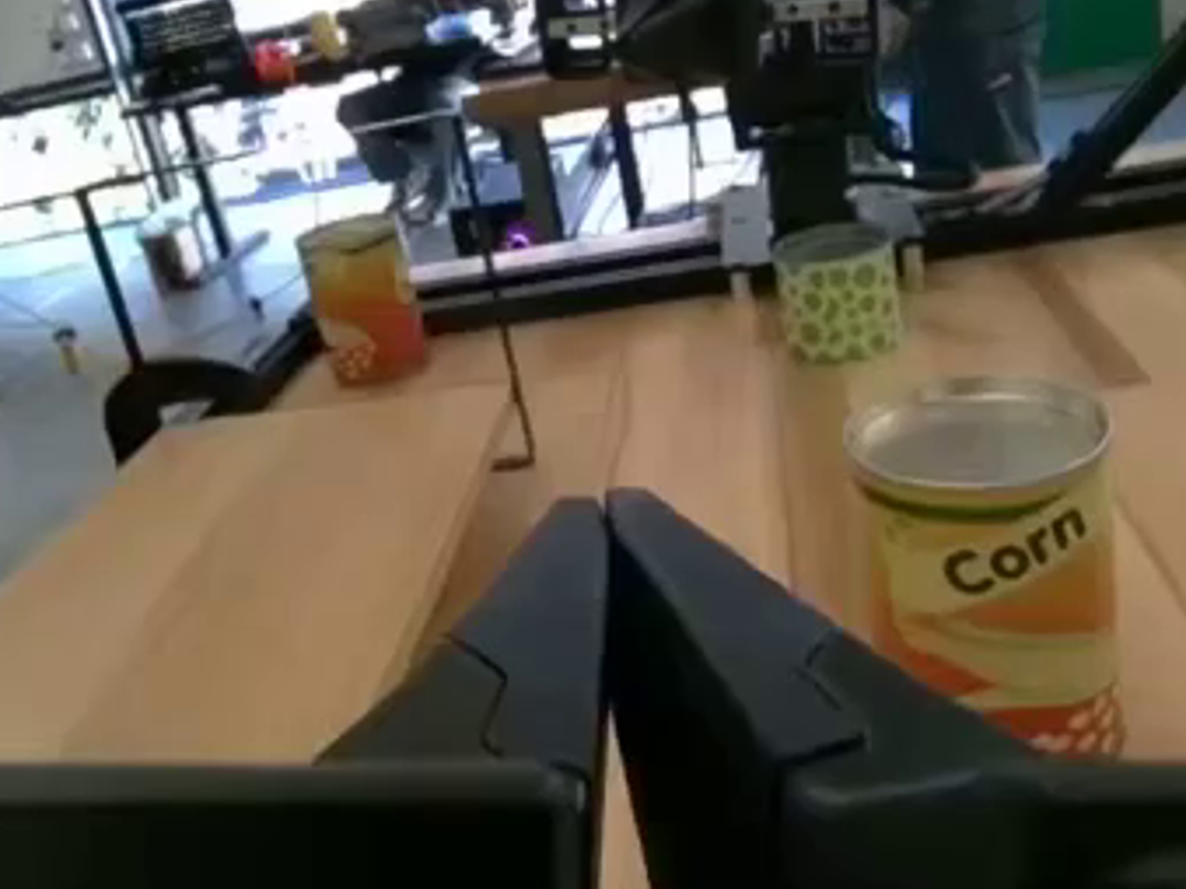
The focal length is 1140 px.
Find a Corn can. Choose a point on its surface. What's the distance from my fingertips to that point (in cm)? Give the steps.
Where the fingertips would meet: at (595, 541), depth ≈ 11.0 cm
Corn can: at (351, 250), depth ≈ 69.8 cm
Ahead = object depth - fingertip depth = 69.8 - 11.0 = 58.8 cm
Right of the fingertips ≈ -9.6 cm
Down from the fingertips ≈ -7.6 cm
Total distance = √(ahead² + right² + down²) = √(58.8² + (-9.6)² + (-7.6)²) = 60.1 cm
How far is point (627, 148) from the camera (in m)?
2.93
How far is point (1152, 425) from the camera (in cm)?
47.1
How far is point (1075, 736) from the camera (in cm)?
29.2
